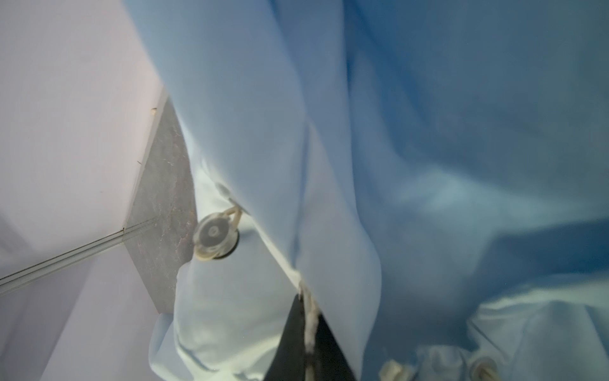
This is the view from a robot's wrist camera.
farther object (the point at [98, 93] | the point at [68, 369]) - The point at [68, 369]
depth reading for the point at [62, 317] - 59.8 centimeters
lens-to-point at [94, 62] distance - 18.4 centimeters
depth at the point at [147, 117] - 28.3 centimeters
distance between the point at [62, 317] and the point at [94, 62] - 79.3 centimeters
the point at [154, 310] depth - 73.2 centimeters
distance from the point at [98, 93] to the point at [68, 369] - 79.9 centimeters
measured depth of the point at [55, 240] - 51.1 centimeters
